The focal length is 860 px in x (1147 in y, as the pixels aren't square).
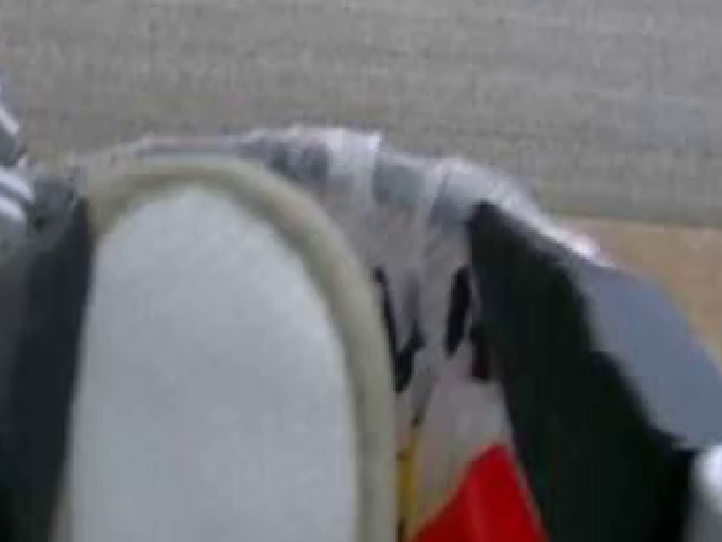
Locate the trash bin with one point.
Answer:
[430,188]

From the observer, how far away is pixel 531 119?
2.952 ft

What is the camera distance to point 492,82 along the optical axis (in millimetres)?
934

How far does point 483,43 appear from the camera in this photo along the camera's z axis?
975 mm

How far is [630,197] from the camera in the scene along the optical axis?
33.40 inches

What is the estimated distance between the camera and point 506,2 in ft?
3.406

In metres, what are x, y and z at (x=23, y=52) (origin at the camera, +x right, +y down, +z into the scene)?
(-0.326, -0.160, 0.780)

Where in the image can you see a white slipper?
(218, 489)

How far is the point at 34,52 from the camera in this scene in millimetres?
790

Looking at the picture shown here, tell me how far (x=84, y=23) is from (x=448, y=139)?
0.376 meters

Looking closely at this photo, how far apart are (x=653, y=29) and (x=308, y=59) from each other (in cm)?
42.7

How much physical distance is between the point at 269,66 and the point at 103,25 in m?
0.173

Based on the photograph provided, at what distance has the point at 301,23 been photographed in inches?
36.49

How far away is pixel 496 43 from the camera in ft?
3.215

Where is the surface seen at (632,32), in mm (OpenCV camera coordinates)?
(306, -207, 1042)
